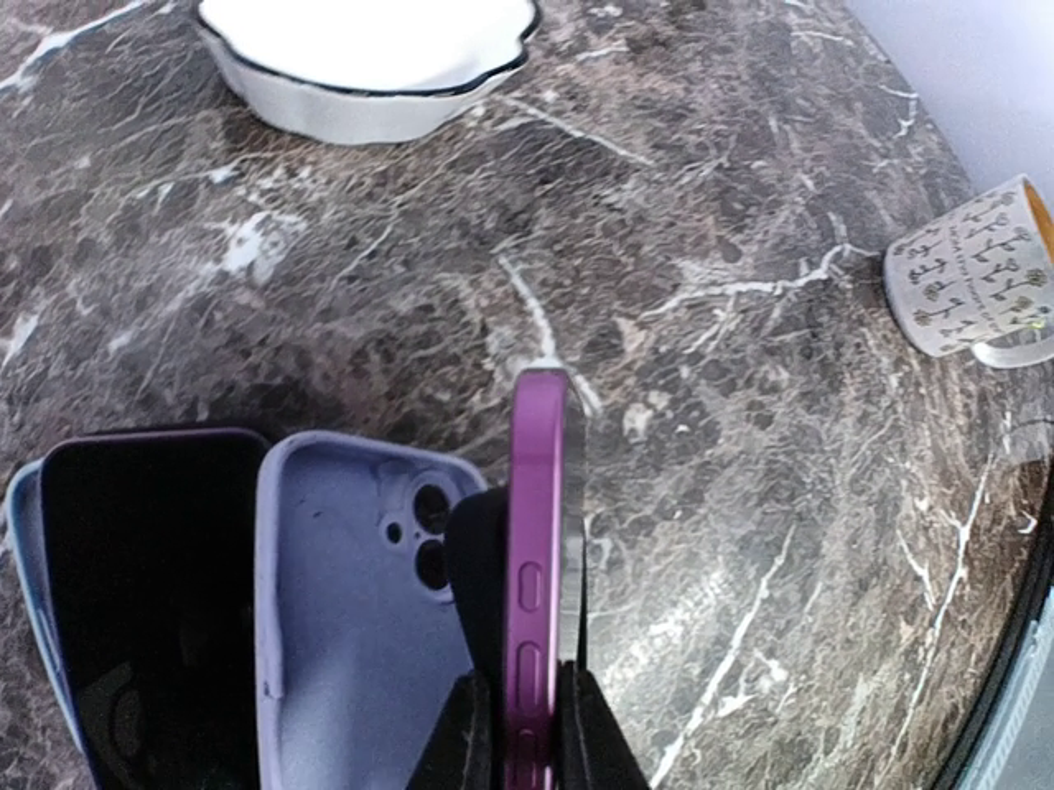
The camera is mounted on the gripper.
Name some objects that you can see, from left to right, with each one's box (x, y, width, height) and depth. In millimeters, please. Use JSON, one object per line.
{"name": "black smartphone", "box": [41, 428, 229, 362], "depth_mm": 124}
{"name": "white bowl", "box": [198, 0, 342, 145], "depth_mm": 161}
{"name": "lavender phone case", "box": [255, 431, 229, 359], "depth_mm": 142}

